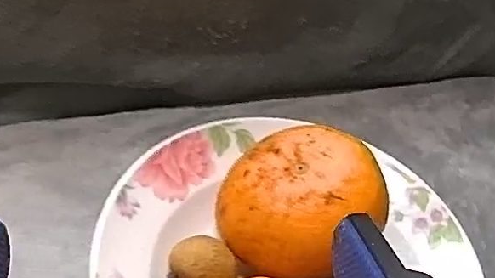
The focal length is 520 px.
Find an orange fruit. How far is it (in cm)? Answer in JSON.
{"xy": [287, 194], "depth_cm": 19.7}
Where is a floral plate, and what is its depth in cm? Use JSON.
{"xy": [164, 194], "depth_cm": 23.1}
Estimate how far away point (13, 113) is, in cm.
28.2
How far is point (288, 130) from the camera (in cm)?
22.3
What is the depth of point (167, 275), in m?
0.205
